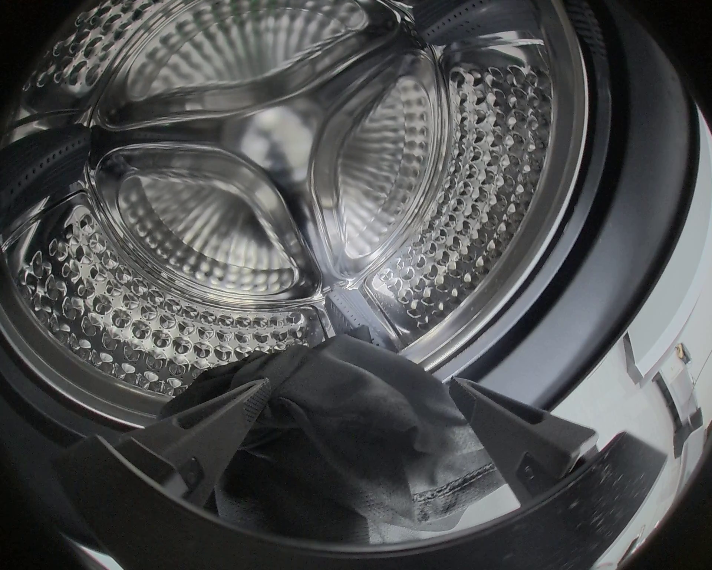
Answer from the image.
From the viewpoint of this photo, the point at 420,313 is 26.1 centimetres away.
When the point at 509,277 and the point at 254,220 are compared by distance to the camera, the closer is the point at 509,277.
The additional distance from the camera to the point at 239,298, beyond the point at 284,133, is 10.9 centimetres.
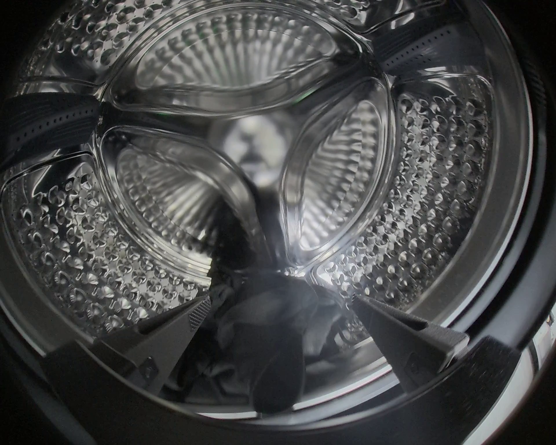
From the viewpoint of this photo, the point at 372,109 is 16.8 centimetres away.
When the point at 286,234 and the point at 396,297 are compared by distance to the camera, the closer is the point at 396,297.
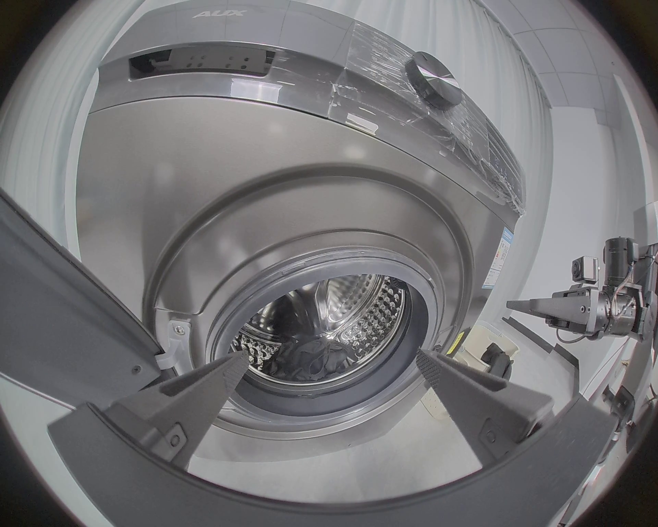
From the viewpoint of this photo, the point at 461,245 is 19.4 centimetres away.
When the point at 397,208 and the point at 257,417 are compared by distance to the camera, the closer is the point at 397,208.
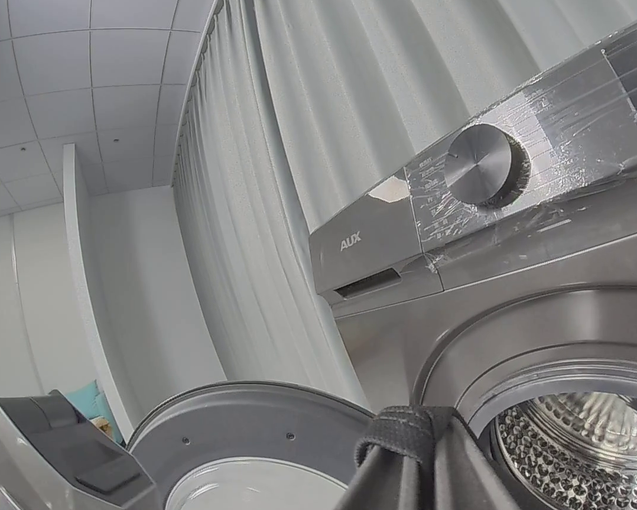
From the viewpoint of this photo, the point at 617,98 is 10.9 centimetres away.
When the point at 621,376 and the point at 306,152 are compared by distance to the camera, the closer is the point at 621,376.
